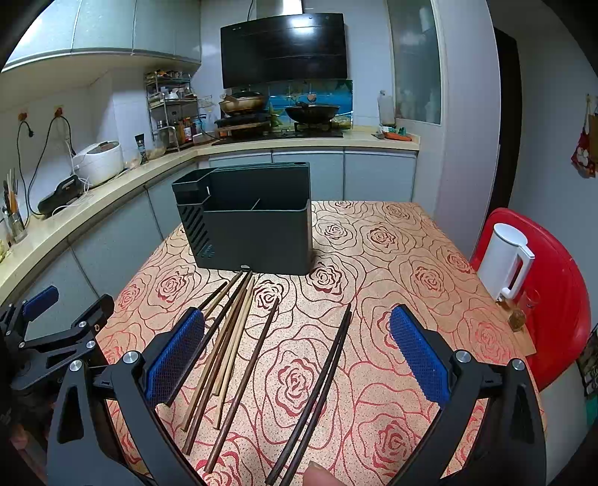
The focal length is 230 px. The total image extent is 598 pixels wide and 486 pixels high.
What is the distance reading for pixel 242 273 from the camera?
0.378 m

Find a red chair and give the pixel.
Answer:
(561,299)

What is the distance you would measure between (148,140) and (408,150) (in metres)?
1.535

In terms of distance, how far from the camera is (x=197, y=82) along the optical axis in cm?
134.1

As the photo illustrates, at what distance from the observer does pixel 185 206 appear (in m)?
0.329

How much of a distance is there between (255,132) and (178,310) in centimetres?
121.7

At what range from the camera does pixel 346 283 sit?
34.6 cm

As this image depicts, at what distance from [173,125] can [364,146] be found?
1.183 m

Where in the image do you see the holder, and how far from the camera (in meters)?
[250, 227], 0.330 meters

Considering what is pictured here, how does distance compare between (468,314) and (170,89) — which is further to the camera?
(170,89)

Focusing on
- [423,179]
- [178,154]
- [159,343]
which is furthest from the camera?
[178,154]

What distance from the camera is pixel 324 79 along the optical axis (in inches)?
50.67

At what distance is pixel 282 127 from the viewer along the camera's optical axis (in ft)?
4.963

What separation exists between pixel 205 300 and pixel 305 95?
1.552m

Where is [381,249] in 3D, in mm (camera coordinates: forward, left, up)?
(414, -158, -9)

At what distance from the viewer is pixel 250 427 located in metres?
0.171

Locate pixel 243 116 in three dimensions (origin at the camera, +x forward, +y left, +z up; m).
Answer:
(1.156, 0.308, 0.743)

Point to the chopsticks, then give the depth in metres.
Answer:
[239,337], 0.268 metres

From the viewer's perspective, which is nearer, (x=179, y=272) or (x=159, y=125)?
(x=179, y=272)

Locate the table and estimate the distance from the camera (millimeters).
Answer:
[392, 261], 383 millimeters

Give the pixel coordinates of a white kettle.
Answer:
(505, 259)

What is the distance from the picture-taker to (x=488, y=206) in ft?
2.754
